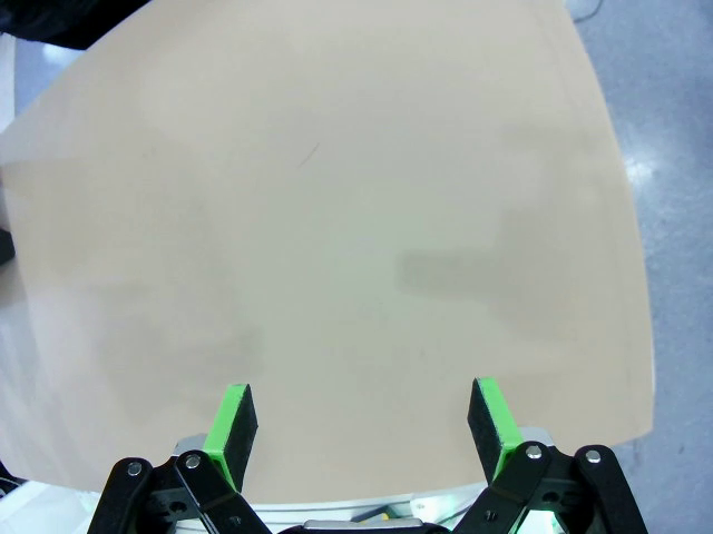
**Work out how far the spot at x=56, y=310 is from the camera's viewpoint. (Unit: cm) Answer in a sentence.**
It's roughly 43.8 cm from the lens.

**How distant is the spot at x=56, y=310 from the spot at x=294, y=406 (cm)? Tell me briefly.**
Close to 35.8 cm.

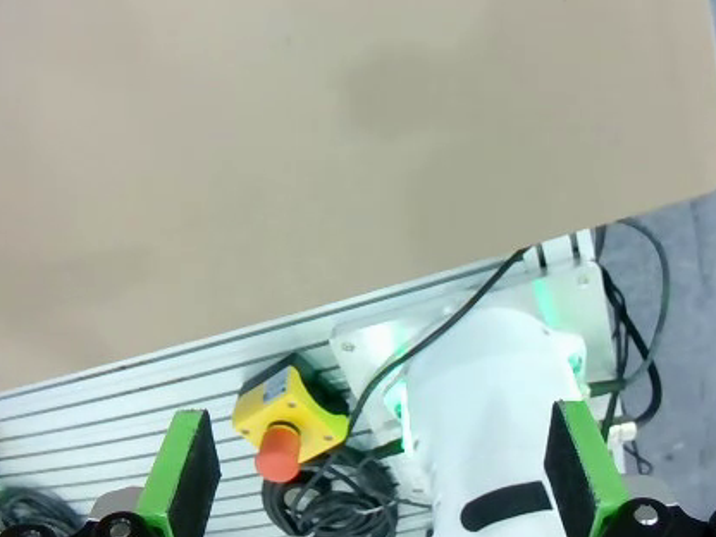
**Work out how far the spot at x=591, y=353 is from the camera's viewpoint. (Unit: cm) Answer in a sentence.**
It's roughly 53.2 cm from the lens.

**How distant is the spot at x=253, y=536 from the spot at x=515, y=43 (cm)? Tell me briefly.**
Close to 65.0 cm.

